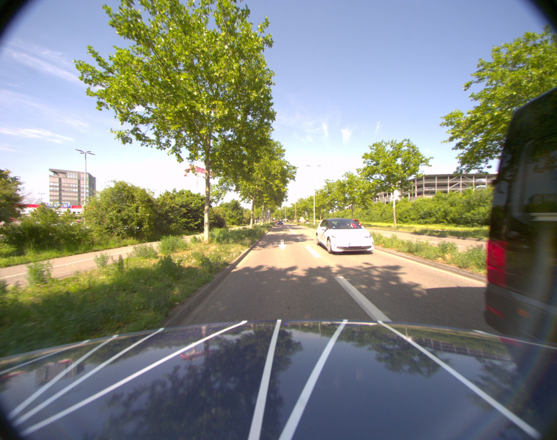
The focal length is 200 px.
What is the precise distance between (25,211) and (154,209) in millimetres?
6546

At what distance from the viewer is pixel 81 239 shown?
1044 cm

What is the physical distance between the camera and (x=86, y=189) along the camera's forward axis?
99.2 ft

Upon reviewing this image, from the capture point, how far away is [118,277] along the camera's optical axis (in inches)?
188

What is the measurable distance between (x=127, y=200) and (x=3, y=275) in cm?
782

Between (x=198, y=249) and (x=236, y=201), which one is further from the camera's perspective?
(x=236, y=201)

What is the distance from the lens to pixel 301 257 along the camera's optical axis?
27.3ft

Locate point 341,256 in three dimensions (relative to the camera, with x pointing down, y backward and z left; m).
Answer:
(1.43, -8.05, -2.56)

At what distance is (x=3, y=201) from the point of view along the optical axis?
7.37 m

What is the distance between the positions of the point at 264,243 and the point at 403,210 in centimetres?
3818

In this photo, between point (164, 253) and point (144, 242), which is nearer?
point (164, 253)

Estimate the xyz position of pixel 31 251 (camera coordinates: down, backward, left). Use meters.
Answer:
(1.24, -8.23, 10.45)

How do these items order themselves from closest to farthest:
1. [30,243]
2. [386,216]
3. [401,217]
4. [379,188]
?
[30,243]
[379,188]
[401,217]
[386,216]

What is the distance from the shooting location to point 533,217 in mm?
1575

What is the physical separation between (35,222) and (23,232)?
1.46m

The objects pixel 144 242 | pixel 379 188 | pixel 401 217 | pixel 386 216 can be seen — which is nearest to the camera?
pixel 144 242

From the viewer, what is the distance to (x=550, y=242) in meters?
1.41

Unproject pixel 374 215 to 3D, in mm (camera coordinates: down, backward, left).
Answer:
(-1739, -52393, -25374)

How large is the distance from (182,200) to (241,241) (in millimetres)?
14390

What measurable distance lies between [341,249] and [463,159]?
43.8 feet

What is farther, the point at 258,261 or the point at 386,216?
the point at 386,216

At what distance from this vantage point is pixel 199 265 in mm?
6265

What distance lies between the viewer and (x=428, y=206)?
33748 mm
